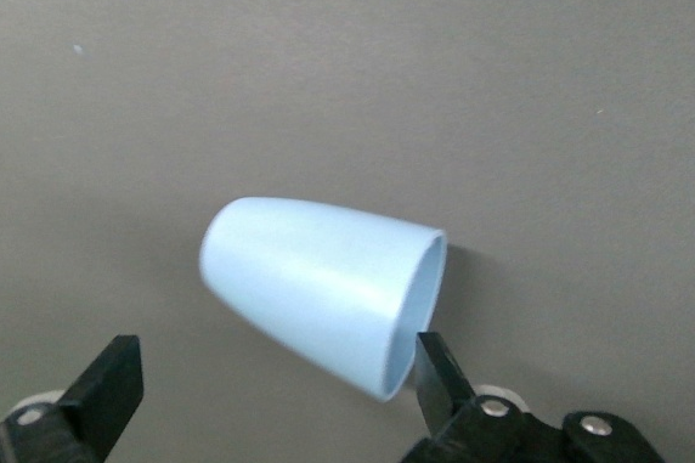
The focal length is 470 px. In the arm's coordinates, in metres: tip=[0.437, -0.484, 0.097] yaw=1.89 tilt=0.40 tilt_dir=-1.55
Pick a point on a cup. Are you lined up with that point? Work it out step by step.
Cup: pixel (318, 297)
Going straight down, the gripper lands at: (314, 339)
Gap right in the image ≈ 0.004 m
Gap up in the image ≈ 0.018 m
Image right, in the arm's axes = (cos(yaw), sin(yaw)) = (cos(1.89), sin(1.89)) = (-0.314, 0.949)
Image up, in the arm's axes = (-sin(yaw), cos(yaw)) = (-0.949, -0.314)
Move = gap right × image right + gap up × image up = 0.004 × (-0.314, 0.949) + 0.018 × (-0.949, -0.314) = (-0.018, -0.002) m
Target = tip + move = (0.437, -0.484) + (-0.018, -0.002) = (0.419, -0.486) m
Distance to move = √((-0.018)² + (-0.002)²) = 0.018 m
Lined up (within 0.02 m)? 0.018 < 0.02, so yes
